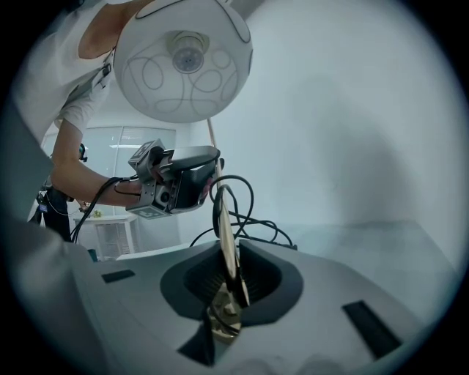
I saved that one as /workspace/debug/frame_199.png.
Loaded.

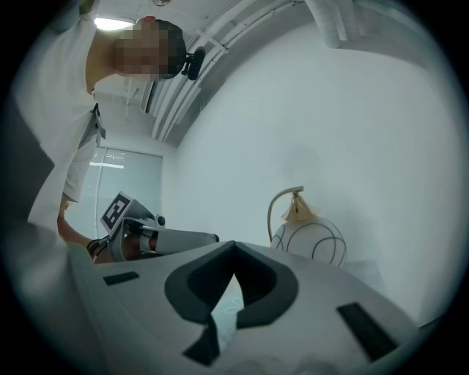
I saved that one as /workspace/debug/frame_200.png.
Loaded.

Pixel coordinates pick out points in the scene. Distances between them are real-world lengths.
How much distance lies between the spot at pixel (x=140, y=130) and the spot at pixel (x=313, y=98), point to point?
Estimated: 2945 mm.
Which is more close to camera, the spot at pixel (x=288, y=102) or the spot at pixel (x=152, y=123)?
The closer one is the spot at pixel (x=288, y=102).
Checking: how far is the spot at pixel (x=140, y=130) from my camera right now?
Approximately 1839 mm.
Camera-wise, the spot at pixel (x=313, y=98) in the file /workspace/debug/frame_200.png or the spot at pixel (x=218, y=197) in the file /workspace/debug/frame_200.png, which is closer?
The spot at pixel (x=313, y=98) in the file /workspace/debug/frame_200.png sits closer.
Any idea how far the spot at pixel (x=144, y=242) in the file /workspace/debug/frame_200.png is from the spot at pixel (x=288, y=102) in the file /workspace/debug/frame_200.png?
Best guess: 922 mm.
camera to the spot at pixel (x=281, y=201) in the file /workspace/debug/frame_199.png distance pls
436 mm, roughly.
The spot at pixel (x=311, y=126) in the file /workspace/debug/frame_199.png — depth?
It's roughly 312 mm from the lens.
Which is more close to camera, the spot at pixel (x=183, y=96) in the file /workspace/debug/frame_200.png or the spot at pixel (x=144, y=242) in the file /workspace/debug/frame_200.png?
Looks like the spot at pixel (x=144, y=242) in the file /workspace/debug/frame_200.png.
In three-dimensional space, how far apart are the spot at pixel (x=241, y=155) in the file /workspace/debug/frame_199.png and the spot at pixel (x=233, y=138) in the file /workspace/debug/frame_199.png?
It's about 155 mm.
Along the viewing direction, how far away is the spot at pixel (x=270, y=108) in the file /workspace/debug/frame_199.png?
Maybe 454 mm.
